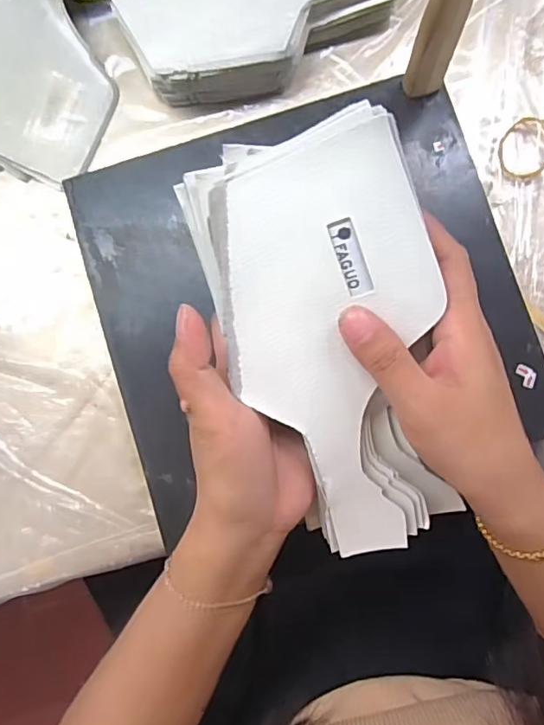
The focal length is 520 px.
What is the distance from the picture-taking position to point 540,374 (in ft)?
1.22

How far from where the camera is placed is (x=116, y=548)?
1.310 feet

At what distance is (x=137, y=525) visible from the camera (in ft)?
1.32

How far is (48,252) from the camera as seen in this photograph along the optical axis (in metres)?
0.42

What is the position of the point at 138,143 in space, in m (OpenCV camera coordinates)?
(-0.107, -0.179, 0.424)

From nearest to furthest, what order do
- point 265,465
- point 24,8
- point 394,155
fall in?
1. point 394,155
2. point 265,465
3. point 24,8

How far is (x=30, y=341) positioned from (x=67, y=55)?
223mm

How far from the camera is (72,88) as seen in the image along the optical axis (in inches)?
16.14

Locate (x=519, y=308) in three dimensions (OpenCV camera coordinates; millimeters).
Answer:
(186, -41, 375)

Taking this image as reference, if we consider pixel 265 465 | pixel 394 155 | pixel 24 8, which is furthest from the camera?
pixel 24 8

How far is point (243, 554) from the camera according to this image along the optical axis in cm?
26.0

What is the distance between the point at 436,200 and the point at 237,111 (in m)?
0.17

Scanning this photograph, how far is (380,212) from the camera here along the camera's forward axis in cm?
21.8

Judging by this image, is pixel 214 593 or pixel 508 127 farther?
pixel 508 127

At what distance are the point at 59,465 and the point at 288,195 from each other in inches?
11.49

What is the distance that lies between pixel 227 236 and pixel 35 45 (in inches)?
11.48

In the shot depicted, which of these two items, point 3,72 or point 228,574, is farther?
point 3,72

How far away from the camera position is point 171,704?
11.44 inches

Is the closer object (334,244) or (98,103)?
(334,244)

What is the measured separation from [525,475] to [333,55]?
361 mm

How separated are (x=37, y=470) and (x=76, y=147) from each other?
0.25 metres

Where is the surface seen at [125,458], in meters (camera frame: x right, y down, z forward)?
(-0.109, 0.072, 0.404)

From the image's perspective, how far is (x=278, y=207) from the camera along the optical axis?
0.734 ft
